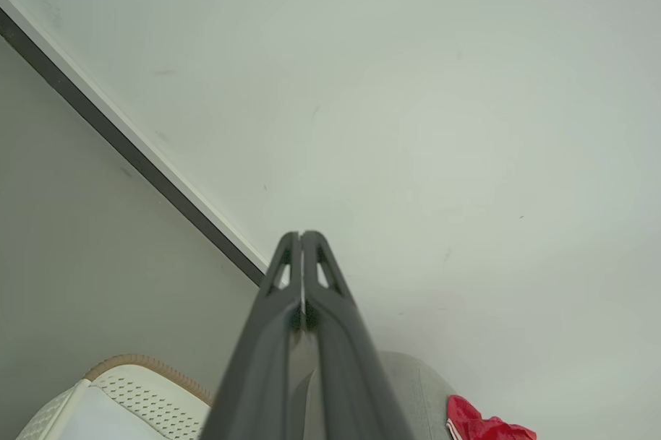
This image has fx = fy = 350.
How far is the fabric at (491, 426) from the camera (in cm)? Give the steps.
True size ≈ 11.0 cm
Edges: (447, 426), (521, 426)
Apparent size = 521 - 447 = 74 px
Distance = focal length · true size / apparent size = 350 · 11.0 / 74 = 52.0 cm
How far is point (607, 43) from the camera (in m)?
0.506
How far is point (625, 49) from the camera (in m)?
0.507
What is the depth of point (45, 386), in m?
0.433
